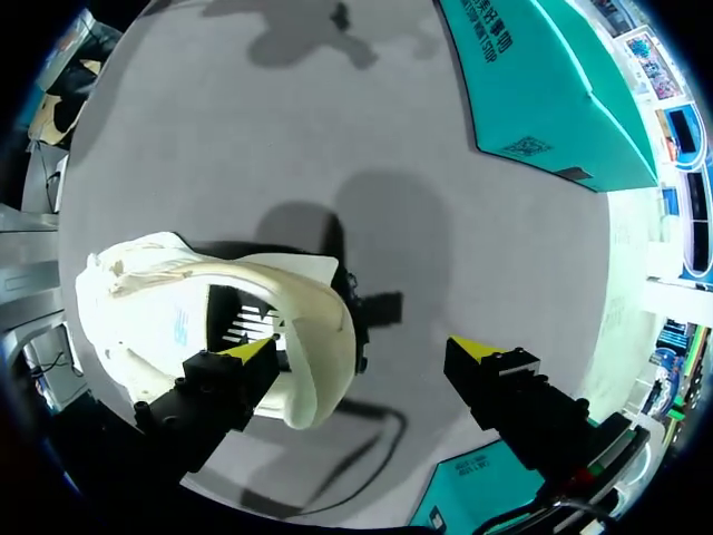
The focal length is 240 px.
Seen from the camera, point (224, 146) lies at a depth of 169 mm.
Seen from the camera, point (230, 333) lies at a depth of 142 mm.
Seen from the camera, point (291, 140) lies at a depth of 178 mm.
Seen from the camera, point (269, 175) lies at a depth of 177 mm.
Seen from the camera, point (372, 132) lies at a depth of 186 mm.
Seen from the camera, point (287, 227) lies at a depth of 182 mm.
